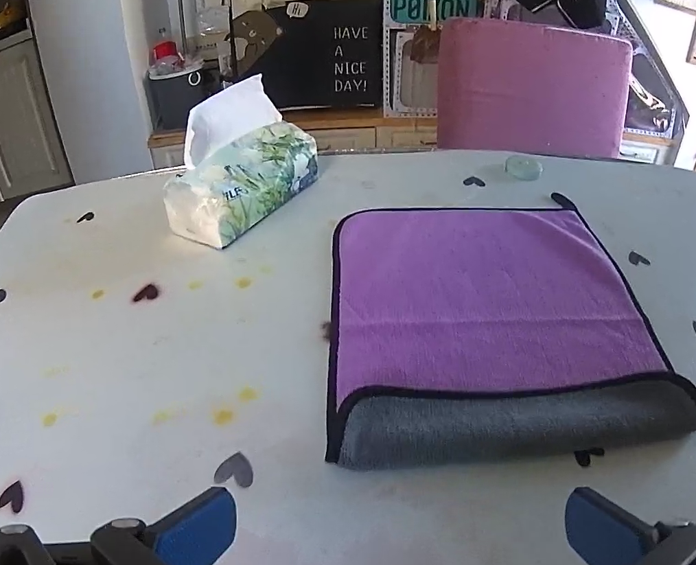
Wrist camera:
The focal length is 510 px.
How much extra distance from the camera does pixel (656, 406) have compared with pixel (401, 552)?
5.1 centimetres
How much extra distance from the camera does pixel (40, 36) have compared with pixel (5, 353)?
127.9 centimetres
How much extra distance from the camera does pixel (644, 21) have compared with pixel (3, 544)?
162.9 centimetres
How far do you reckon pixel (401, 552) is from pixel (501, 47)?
178.2 centimetres
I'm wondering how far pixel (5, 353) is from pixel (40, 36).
197.7 centimetres
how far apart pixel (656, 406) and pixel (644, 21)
209.4 centimetres
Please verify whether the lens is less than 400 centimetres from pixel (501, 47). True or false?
true
